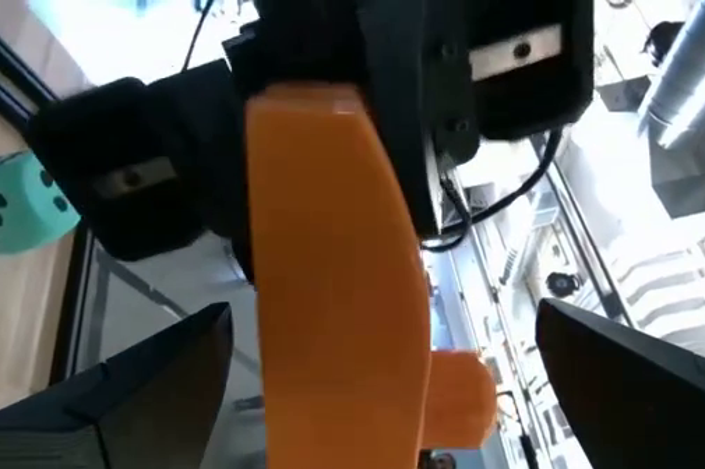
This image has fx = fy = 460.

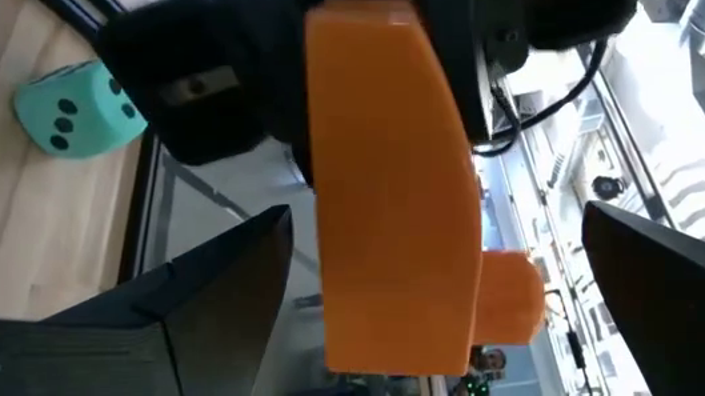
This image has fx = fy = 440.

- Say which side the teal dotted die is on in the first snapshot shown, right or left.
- left
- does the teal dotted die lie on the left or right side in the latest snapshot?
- left
